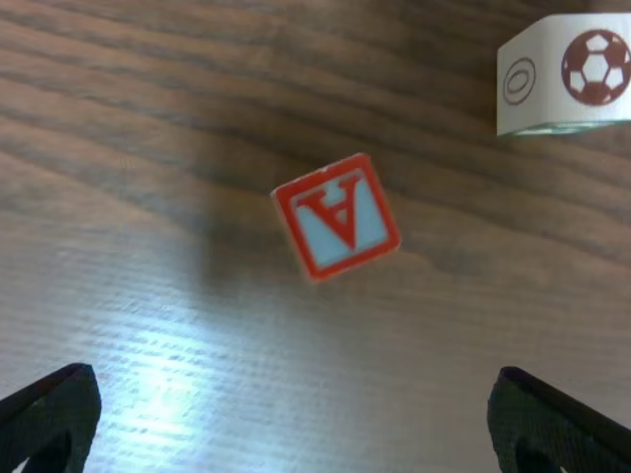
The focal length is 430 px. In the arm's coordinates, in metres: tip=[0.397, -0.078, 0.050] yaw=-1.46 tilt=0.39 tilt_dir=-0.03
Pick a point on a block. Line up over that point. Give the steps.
Block: at (571, 61)
Going straight down, the gripper lands at: (277, 317)
Offset right in the picture ≈ 0.084 m
Offset up in the picture ≈ 0.083 m
Picture right, in the arm's axes = (cos(yaw), sin(yaw)) = (cos(-1.46), sin(-1.46)) = (0.111, -0.994)
Picture up, in the arm's axes = (-sin(yaw), cos(yaw)) = (0.994, 0.111)
Move = offset right × picture right + offset up × picture up = 0.084 × (0.111, -0.994) + 0.083 × (0.994, 0.111) = (0.092, -0.074) m
New position = tip + move = (0.397, -0.078) + (0.092, -0.074) = (0.489, -0.152) m
Length of the move = √(0.092² + (-0.074)²) = 0.118 m
Lined up already (within 0.02 m)? 0.118 ≥ 0.02, so no
